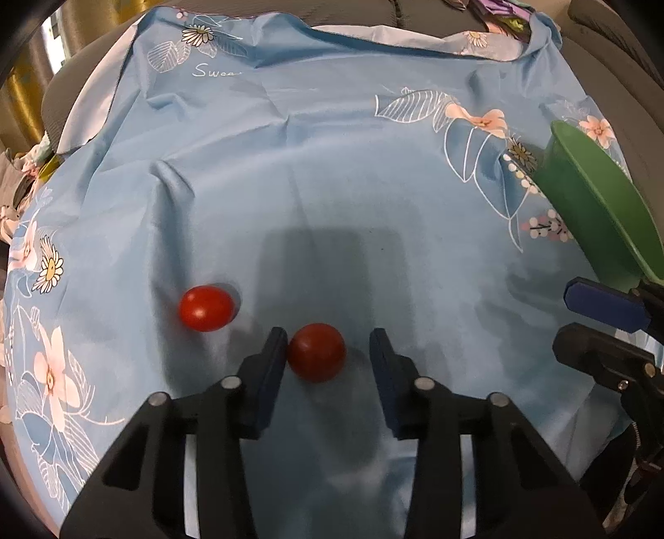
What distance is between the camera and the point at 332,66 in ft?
0.993

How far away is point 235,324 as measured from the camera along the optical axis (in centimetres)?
13.3

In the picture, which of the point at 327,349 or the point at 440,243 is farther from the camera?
the point at 440,243

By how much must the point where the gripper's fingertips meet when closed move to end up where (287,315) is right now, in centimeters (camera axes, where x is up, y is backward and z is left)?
(1.0, -0.7, 2.5)

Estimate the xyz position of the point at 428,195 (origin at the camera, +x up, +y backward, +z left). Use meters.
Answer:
(0.059, -0.181, -0.073)

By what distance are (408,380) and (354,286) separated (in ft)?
0.241

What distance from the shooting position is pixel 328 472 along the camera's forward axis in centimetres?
9.8

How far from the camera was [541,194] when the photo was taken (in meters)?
0.148

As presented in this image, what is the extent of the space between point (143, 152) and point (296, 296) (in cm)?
23.7

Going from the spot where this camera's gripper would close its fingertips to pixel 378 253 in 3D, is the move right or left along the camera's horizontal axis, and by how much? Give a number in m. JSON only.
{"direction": "right", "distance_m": 0.028}

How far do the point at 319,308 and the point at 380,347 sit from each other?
0.049m

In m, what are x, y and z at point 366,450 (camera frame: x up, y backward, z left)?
(-0.090, -0.104, -0.017)

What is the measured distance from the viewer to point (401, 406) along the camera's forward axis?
0.070m

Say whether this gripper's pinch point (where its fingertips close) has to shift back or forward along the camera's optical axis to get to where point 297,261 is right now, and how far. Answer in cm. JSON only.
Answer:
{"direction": "forward", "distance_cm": 2.2}

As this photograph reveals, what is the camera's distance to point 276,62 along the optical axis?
31.7 cm

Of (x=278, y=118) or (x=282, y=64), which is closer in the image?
(x=278, y=118)

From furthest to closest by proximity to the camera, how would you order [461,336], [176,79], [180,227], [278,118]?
[176,79], [278,118], [180,227], [461,336]

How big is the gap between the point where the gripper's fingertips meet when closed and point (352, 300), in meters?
0.024

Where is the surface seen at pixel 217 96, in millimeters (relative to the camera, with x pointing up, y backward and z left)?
(180, -196, 120)

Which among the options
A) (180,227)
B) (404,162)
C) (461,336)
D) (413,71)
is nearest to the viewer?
(461,336)

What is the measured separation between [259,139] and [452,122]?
0.179 m

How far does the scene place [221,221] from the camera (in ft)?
0.535

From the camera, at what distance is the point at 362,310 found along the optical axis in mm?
140

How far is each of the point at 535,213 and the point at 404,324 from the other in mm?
144

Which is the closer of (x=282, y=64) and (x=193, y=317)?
(x=193, y=317)

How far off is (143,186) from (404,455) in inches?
9.35

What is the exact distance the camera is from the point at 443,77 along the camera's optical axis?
12.08 inches
